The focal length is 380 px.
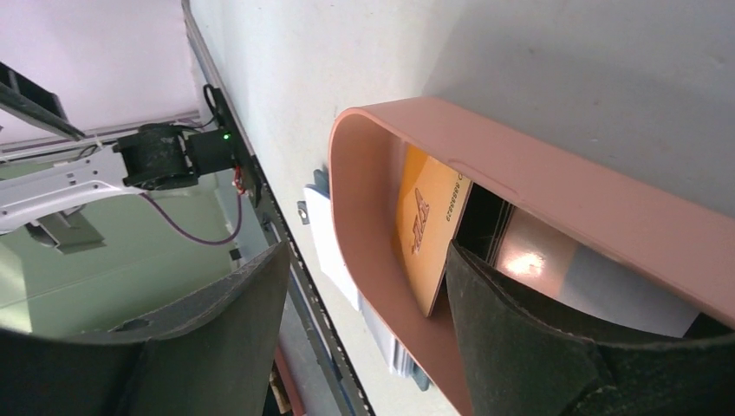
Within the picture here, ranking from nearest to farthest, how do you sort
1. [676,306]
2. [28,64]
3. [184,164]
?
[676,306], [184,164], [28,64]

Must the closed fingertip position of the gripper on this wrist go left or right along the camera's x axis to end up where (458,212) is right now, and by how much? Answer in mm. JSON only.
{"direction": "right", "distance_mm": 35}

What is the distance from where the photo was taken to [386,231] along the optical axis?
208 mm

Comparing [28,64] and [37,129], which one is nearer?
[28,64]

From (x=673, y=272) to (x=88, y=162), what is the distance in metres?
0.603

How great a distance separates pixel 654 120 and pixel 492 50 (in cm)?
6.0

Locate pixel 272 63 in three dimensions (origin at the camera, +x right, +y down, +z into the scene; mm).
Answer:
(-91, -134, 346)

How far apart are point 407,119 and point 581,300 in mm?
88

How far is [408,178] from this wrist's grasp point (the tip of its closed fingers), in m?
0.045

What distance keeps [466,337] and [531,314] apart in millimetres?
38

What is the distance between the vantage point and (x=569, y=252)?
0.127 metres

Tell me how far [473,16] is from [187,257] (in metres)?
1.971

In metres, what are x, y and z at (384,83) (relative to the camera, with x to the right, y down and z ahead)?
(0.007, -0.067, 0.201)

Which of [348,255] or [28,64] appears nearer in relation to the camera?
[348,255]

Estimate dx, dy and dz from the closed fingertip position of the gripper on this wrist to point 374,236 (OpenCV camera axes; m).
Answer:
(0.004, -0.001, 0.058)

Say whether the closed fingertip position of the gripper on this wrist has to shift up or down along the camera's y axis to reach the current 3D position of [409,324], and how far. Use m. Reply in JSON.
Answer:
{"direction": "down", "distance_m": 0.038}

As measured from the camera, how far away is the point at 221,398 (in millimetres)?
79

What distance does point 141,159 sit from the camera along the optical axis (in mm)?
495

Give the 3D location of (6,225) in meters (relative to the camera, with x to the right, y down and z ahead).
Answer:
(-0.464, 0.022, 0.471)

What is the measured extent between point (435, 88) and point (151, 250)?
5.973ft

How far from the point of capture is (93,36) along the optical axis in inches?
25.31

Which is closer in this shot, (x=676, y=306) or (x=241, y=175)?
(x=676, y=306)

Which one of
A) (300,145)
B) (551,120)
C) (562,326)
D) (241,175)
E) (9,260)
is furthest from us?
(9,260)

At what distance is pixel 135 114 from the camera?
81.5 cm

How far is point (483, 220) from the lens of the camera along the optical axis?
0.491 ft

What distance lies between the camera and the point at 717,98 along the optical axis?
87 millimetres

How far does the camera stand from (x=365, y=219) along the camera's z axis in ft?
0.676
